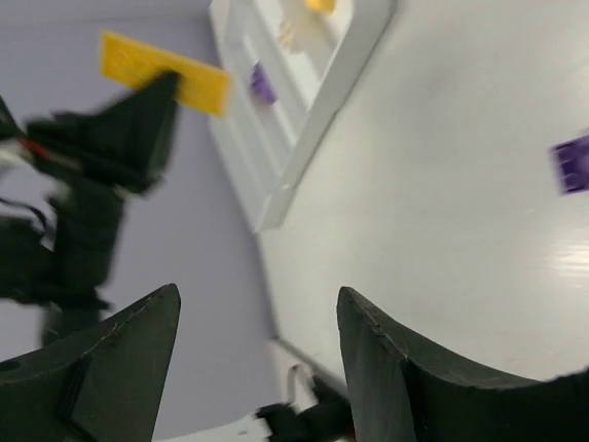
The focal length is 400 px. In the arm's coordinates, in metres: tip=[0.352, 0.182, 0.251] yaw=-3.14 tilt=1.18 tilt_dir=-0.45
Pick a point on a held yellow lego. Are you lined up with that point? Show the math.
Held yellow lego: pixel (199, 85)
Where the gripper would land, going straight down: right of the picture
Offset right in the picture: about -0.195 m
Offset up in the picture: about 0.057 m
Picture right, in the arm's axes = (cos(yaw), sin(yaw)) = (cos(-3.14), sin(-3.14)) = (-1.000, -0.002)
Picture up, in the arm's axes = (-sin(yaw), cos(yaw)) = (0.002, -1.000)
Move = offset right * picture right + offset up * picture up = -0.195 * (-1.000, -0.002) + 0.057 * (0.002, -1.000) = (0.195, -0.057) m
Target = tip + move = (0.352, 0.182) + (0.195, -0.057) = (0.547, 0.125) m
Length of the move = sqrt(0.195^2 + (-0.057)^2) = 0.203 m
Lined up (within 0.02 m)? 0.203 >= 0.02, so no
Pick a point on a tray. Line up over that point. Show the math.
Tray: pixel (331, 93)
Where the gripper would land, going straight down: right of the picture
Offset right in the picture: about -0.275 m
Offset up in the picture: about 0.038 m
Picture right, in the arm's axes = (cos(yaw), sin(yaw)) = (cos(-3.14), sin(-3.14)) = (-1.000, -0.002)
Picture up, in the arm's axes = (-sin(yaw), cos(yaw)) = (0.002, -1.000)
Move = offset right * picture right + offset up * picture up = -0.275 * (-1.000, -0.002) + 0.038 * (0.002, -1.000) = (0.275, -0.037) m
Target = tip + move = (0.352, 0.182) + (0.275, -0.037) = (0.627, 0.145) m
Length of the move = sqrt(0.275^2 + (-0.037)^2) = 0.277 m
Lined up before moving (within 0.02 m)? 0.277 >= 0.02, so no
